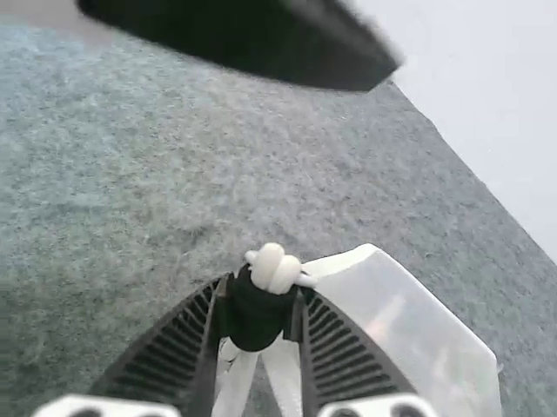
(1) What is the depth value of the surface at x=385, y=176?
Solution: It's about 37 cm away.
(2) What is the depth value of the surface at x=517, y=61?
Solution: It's about 39 cm away.
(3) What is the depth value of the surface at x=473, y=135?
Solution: It's about 42 cm away.
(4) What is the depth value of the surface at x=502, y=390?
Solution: It's about 28 cm away.
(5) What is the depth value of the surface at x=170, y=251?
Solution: It's about 25 cm away.
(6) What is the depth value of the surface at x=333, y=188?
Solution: It's about 34 cm away.
